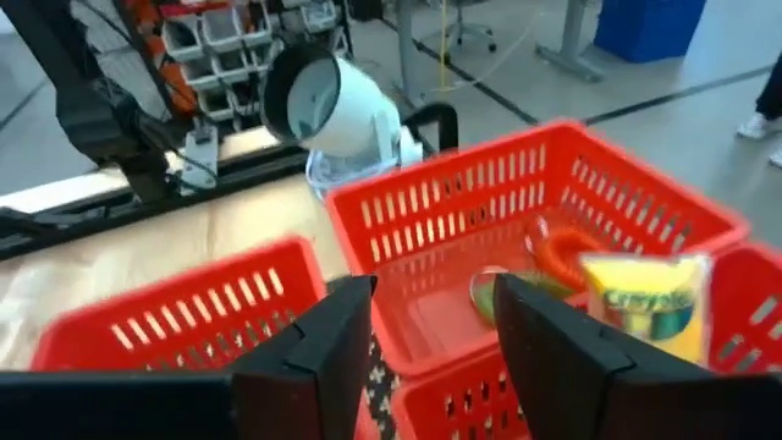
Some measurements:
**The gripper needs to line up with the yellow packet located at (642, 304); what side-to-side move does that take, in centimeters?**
It's 5.9 cm to the right.

